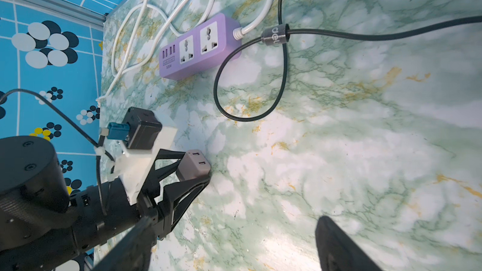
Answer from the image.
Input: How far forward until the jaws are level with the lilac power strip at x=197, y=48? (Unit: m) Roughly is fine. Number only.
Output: 0.23
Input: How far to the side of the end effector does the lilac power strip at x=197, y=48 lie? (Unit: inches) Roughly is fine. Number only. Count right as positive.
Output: -2
